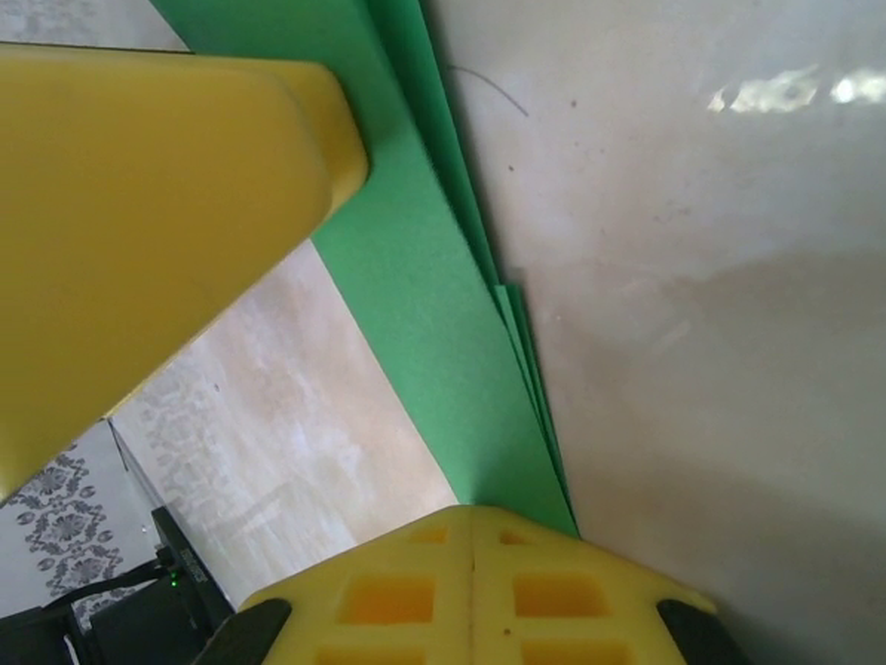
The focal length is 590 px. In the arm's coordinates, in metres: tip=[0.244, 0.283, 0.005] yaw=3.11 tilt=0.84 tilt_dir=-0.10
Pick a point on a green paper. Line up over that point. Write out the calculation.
Green paper: pixel (394, 250)
Where the gripper would land: (484, 532)
Error right in the image ≈ -0.011 m
Error up in the image ≈ 0.046 m
Image right, in the arm's axes = (cos(yaw), sin(yaw)) = (cos(3.11), sin(3.11)) = (-1.000, 0.032)
Image up, in the arm's axes = (-sin(yaw), cos(yaw)) = (-0.032, -1.000)
Move = error right · image right + error up · image up = -0.011 · (-1.000, 0.032) + 0.046 · (-0.032, -1.000) = (0.010, -0.046) m
New position = tip + move = (0.244, 0.283) + (0.010, -0.046) = (0.254, 0.237) m
Length of the move = √(0.010² + (-0.046)²) = 0.047 m
Lined up before the move (within 0.02 m)? 0.047 ≥ 0.02, so no
